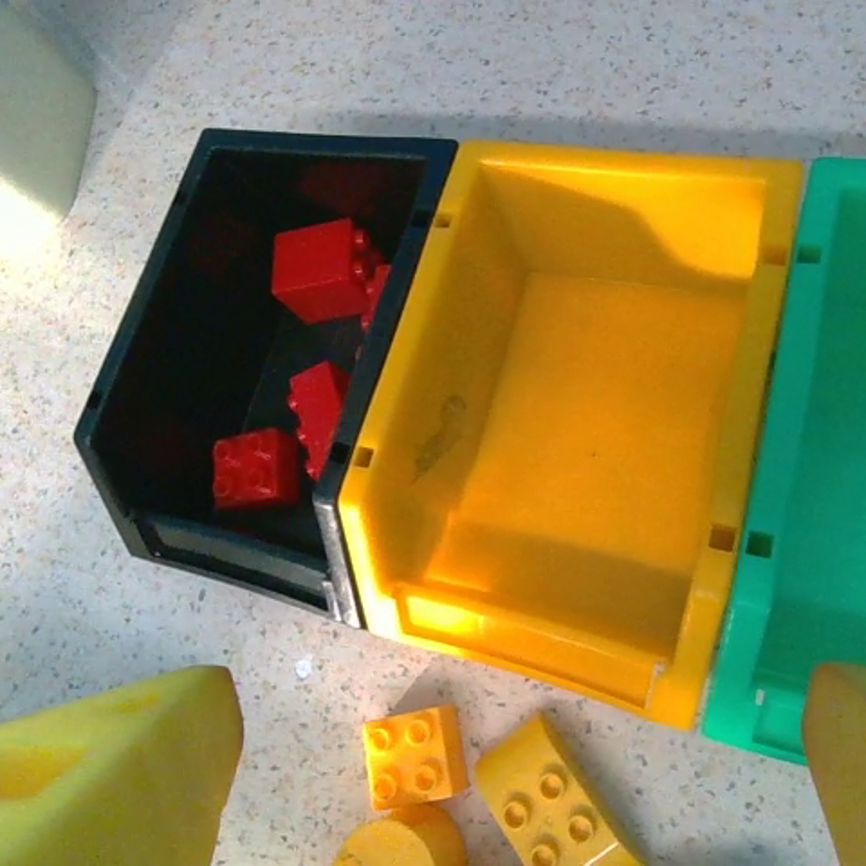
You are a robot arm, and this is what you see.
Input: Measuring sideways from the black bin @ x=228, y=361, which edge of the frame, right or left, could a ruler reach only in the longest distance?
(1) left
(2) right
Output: 2
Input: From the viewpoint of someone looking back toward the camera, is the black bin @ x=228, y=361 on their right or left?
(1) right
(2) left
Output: 1
